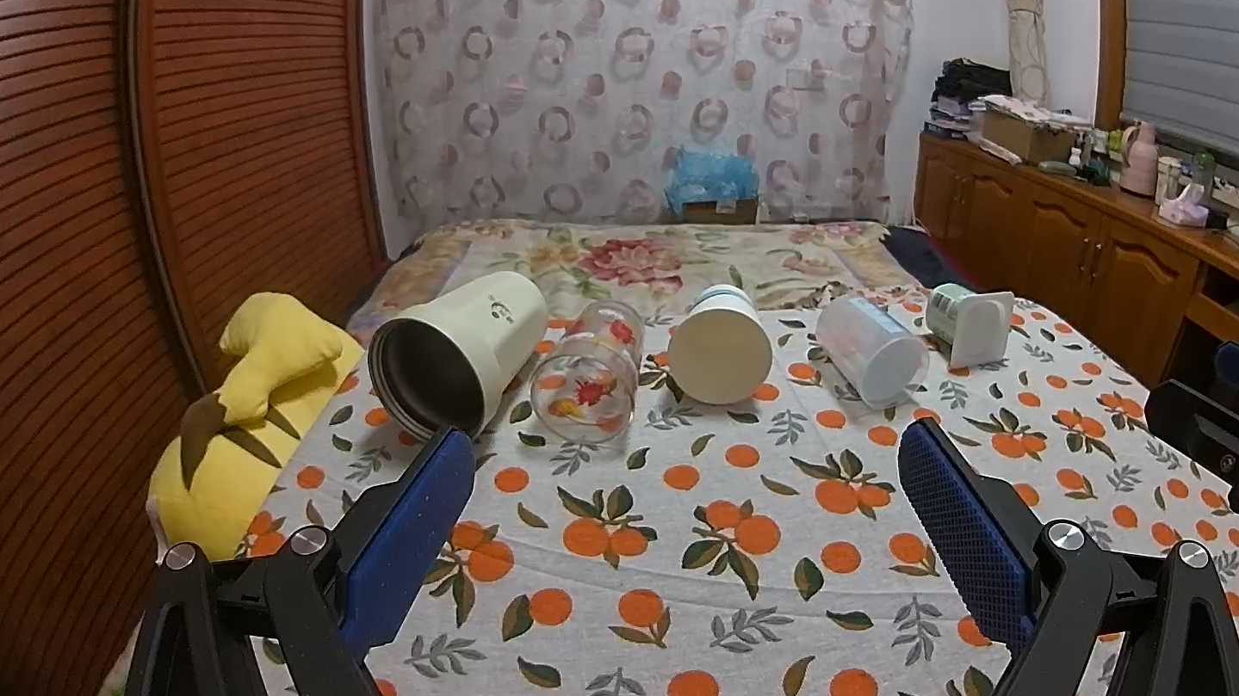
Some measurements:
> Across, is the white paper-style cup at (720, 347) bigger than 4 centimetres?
Yep.
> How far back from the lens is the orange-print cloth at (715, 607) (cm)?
Approx. 21.3 centimetres.
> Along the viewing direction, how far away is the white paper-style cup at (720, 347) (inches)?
Approx. 13.8 inches.
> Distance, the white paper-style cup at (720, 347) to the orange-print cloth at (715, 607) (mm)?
Approx. 175 millimetres.
